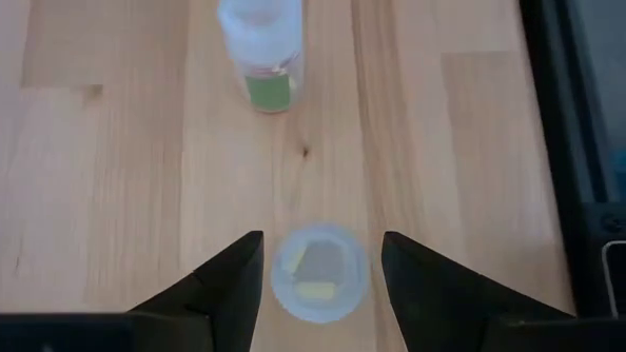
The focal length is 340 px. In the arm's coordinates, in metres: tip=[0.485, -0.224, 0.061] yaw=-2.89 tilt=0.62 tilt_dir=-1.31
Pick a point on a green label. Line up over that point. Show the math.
Green label: pixel (269, 92)
Going straight down, the gripper lands at: (314, 264)
Offset right in the image: about -0.020 m
Offset up in the image: about 0.078 m
Image right, in the arm's axes = (cos(yaw), sin(yaw)) = (cos(-2.89), sin(-2.89)) = (-0.969, -0.249)
Image up, in the arm's axes = (-sin(yaw), cos(yaw)) = (0.249, -0.969)
Move = offset right * image right + offset up * image up = -0.020 * (-0.969, -0.249) + 0.078 * (0.249, -0.969) = (0.039, -0.071) m
Target = tip + move = (0.485, -0.224) + (0.039, -0.071) = (0.524, -0.295) m
Length of the move = sqrt(0.039^2 + (-0.071)^2) = 0.081 m
Lined up before moving (within 0.02 m)? 0.081 >= 0.02, so no
